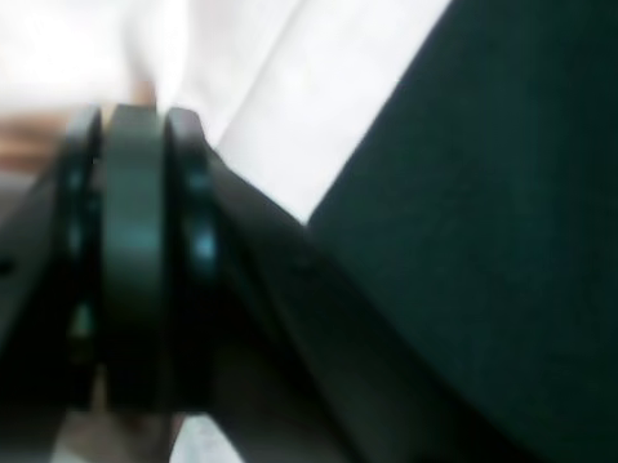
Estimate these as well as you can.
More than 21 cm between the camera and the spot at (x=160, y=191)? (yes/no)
no
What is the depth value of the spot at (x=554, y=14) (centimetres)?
The camera is 16.4 cm from the spot at (x=554, y=14).
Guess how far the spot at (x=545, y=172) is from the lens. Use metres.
0.175 m from the camera.
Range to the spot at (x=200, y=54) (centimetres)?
Depth: 12.5 cm.
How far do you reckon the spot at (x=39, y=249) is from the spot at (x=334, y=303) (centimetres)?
Best guess: 3.5 cm.
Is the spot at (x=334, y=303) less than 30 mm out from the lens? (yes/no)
no
